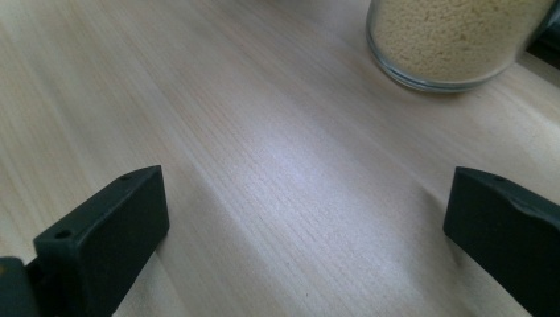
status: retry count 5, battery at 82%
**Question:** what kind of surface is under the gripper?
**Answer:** it's a light surface with a wood-grain look.

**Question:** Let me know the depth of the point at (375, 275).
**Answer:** 0.122 m

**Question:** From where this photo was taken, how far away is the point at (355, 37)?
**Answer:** 0.182 m

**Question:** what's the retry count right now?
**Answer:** it's at 5

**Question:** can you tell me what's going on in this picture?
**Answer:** it's a close-up looking down at a pale surface with wood grain, with the gripper's dark fingers spread apart at the lower left and right. near the top right there's a clear, see-through container with something tan and grainy-looking in it. there's nothing between the fingers right now.

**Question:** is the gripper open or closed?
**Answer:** it's open, with its two fingers spread apart.

